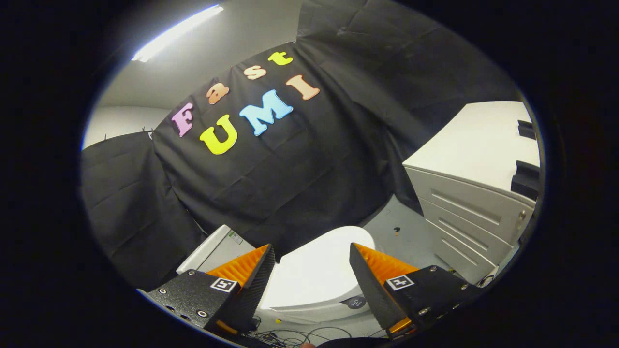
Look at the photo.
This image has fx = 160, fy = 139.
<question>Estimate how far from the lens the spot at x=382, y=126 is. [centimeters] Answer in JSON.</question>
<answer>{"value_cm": 101.8}</answer>
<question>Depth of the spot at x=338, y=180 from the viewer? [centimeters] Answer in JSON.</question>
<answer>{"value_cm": 112.8}</answer>
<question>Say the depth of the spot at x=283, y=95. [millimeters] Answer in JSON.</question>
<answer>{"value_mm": 1107}</answer>
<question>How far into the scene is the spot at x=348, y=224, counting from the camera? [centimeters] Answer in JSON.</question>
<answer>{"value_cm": 113.4}</answer>
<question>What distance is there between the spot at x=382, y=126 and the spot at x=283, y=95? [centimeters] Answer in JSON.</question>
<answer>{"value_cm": 82.7}</answer>
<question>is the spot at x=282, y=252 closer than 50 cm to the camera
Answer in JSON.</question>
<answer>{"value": false}</answer>
